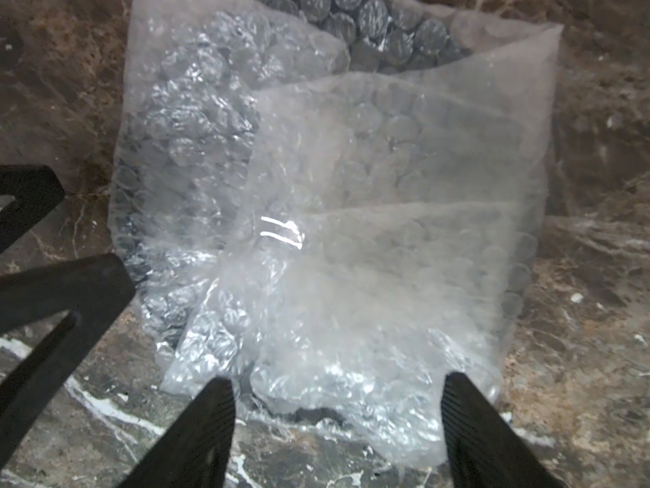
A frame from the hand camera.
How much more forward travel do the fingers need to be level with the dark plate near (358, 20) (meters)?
around 0.053 meters

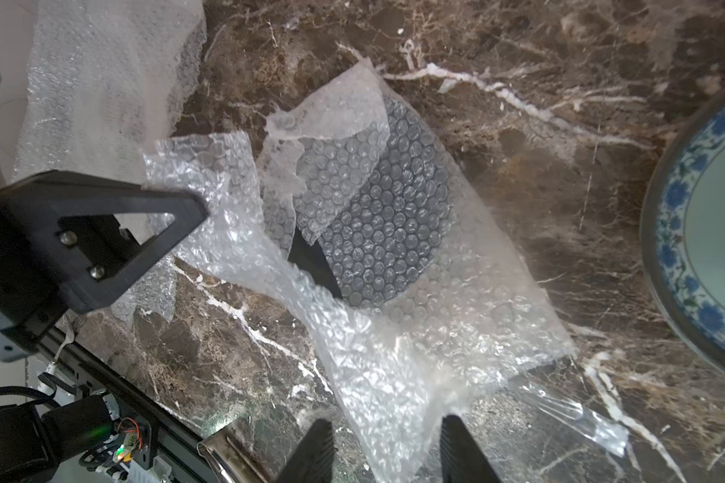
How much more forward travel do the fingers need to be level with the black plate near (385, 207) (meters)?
around 0.126 meters

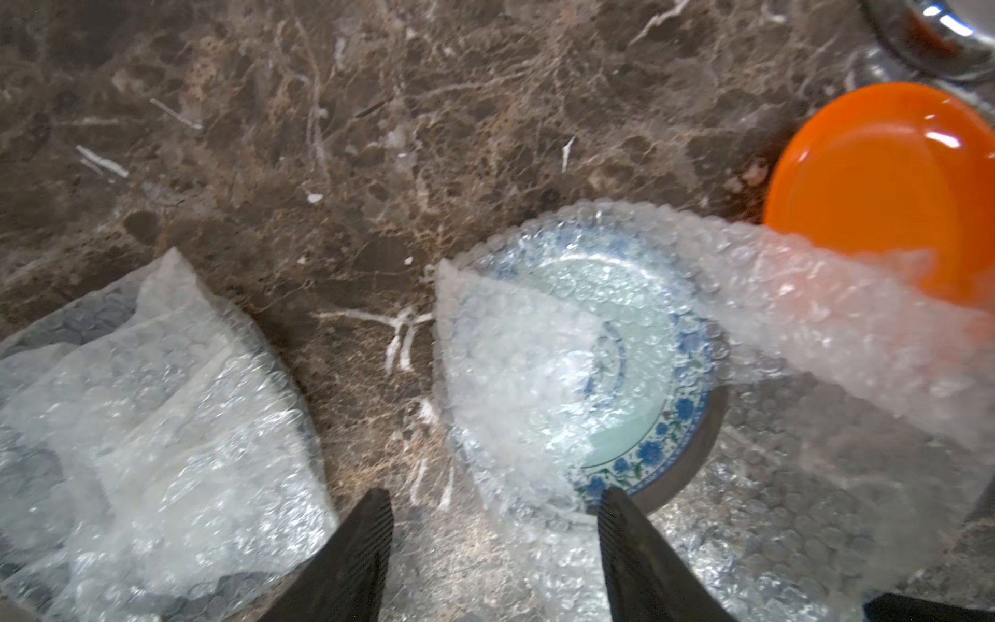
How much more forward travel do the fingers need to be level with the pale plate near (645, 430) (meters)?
around 0.080 meters

